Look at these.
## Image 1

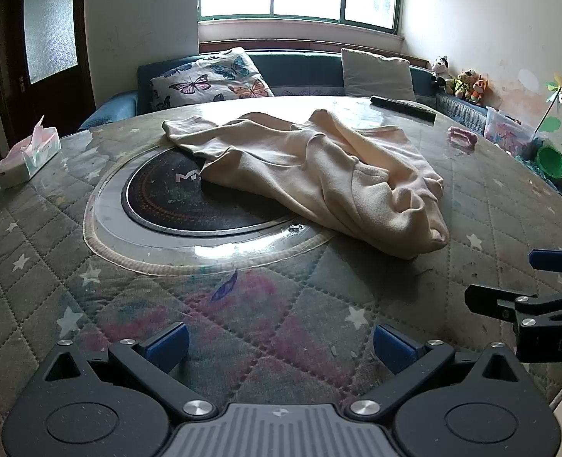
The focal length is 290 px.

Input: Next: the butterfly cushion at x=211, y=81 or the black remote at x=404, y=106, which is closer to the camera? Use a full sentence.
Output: Out of the butterfly cushion at x=211, y=81 and the black remote at x=404, y=106, closest to the camera is the black remote.
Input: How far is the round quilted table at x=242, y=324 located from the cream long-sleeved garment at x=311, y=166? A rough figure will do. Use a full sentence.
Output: The segment joining the round quilted table at x=242, y=324 and the cream long-sleeved garment at x=311, y=166 has a length of 164 millimeters.
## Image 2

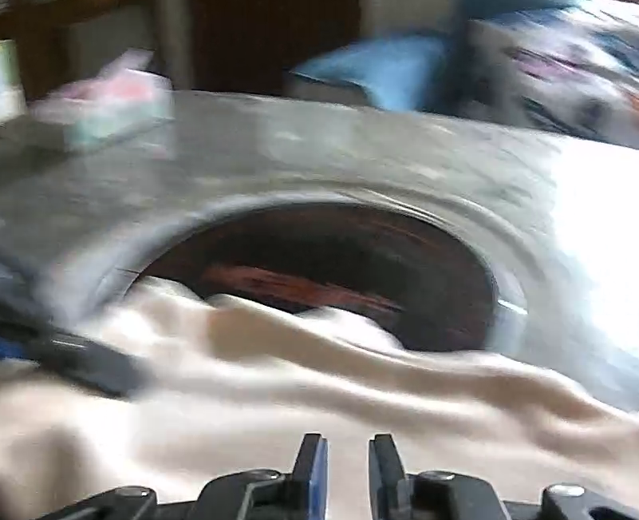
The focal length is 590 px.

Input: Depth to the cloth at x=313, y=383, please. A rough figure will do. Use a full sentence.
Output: The range from the camera to the cloth at x=313, y=383 is 240 millimeters.
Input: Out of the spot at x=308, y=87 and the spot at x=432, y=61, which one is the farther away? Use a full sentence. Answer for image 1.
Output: Of the pair the spot at x=308, y=87 and the spot at x=432, y=61, the one farther out is the spot at x=432, y=61.
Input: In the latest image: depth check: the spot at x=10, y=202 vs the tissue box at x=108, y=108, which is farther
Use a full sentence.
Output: Between the spot at x=10, y=202 and the tissue box at x=108, y=108, the more distant from the lens is the tissue box at x=108, y=108.
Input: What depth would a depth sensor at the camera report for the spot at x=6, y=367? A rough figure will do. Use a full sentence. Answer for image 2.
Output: The z-distance from the camera to the spot at x=6, y=367 is 207 millimeters.
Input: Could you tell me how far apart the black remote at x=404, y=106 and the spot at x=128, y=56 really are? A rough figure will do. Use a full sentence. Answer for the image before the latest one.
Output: A string stretched from the black remote at x=404, y=106 to the spot at x=128, y=56 would measure 1787 millimeters.
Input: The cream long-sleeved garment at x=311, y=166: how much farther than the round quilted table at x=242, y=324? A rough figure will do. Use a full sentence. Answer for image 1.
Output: The extra depth of the cream long-sleeved garment at x=311, y=166 over the round quilted table at x=242, y=324 is 104 millimeters.
